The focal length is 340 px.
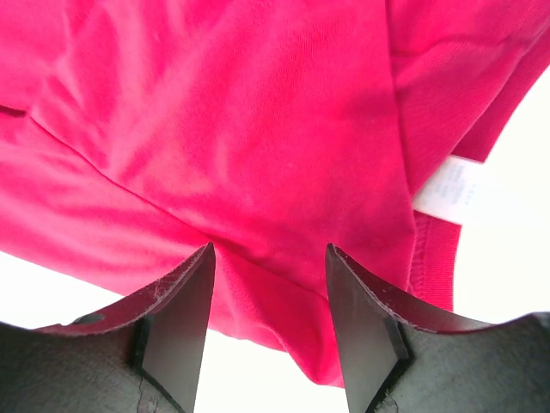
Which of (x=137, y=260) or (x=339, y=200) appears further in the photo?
(x=137, y=260)

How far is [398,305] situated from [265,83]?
0.104m

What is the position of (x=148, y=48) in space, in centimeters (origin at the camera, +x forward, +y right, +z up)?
(15.2, -5.7, 7.2)

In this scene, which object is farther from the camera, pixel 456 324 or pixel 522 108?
pixel 522 108

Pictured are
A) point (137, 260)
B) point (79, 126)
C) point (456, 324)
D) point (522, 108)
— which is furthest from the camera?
point (137, 260)

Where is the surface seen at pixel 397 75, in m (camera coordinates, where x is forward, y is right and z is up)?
(0.136, 0.051, 0.054)

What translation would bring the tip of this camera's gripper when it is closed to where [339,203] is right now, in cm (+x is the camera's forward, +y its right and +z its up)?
(0.8, 3.3, 2.3)

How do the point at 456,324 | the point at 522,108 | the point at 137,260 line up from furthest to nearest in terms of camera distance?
the point at 137,260, the point at 522,108, the point at 456,324

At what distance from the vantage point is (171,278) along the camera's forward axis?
0.106 m

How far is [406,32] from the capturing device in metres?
0.132

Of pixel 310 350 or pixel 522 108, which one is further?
pixel 310 350

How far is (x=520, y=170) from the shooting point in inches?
5.67

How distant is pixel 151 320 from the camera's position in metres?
0.074

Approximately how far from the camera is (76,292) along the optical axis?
0.229m

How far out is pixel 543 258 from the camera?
0.504 ft

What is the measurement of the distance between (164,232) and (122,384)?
0.126 metres

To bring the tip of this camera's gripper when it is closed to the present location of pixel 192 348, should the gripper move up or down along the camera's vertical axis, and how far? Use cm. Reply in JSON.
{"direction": "down", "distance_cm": 2.5}

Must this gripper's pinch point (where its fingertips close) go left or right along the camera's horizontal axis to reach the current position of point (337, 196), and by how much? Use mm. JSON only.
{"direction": "right", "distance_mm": 31}

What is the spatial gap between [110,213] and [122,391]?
14.3 cm

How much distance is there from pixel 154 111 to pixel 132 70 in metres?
0.021

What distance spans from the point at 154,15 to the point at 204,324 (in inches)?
5.21

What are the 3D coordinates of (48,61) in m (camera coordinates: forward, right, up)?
(0.169, -0.114, 0.074)

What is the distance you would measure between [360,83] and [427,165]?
0.151ft

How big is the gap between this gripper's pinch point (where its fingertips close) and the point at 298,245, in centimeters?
2.6

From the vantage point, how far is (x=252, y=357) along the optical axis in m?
0.212

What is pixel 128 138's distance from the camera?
0.168 m

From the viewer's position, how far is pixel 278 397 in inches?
8.61
